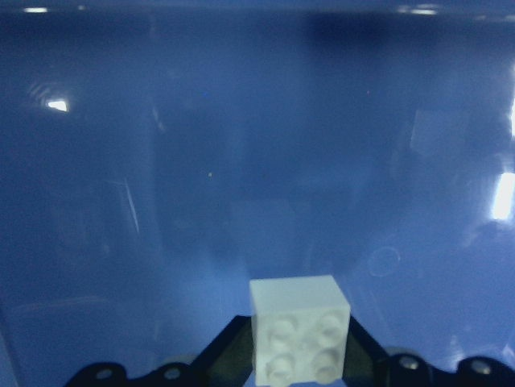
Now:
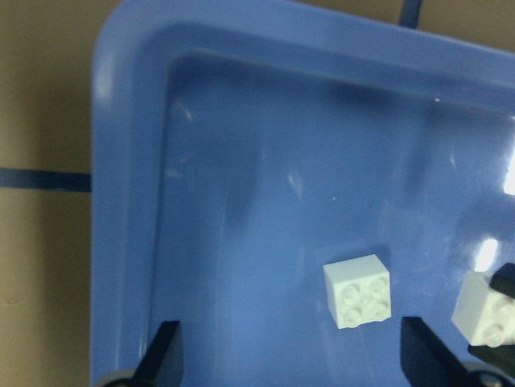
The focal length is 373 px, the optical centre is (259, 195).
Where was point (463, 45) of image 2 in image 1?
out of view
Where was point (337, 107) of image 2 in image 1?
[184, 51]
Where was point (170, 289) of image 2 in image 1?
[44, 324]
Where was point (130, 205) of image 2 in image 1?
out of view
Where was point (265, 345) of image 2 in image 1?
hidden
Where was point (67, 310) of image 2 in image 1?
out of view
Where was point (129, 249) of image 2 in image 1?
out of view
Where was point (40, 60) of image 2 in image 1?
out of view
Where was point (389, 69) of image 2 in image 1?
out of view
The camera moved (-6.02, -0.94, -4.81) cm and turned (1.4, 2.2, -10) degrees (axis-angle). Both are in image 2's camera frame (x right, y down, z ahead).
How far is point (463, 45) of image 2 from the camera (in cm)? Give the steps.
Same point in image 1: out of view, so can't triangulate
Depth by eye ≈ 14.4 cm
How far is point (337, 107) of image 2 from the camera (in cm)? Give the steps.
Same point in image 1: (184, 51)
Lens distortion: small
Corrected for the turn = (184, 51) rotated by (-1.4, -2.2, 10) degrees = (195, 48)
Disparity in x = 195 − 337 = -142 px
Pixels from centre = 195 − 259 = -64 px
Depth = (focal length × move right − pixels from centre × move ahead) / disparity = (373 × (-6.02) − (-64) × (-4.81)) / (-142) = (-2245.46 − 307.84) / (-142) = -2553.3 / (-142) = 18.0 cm
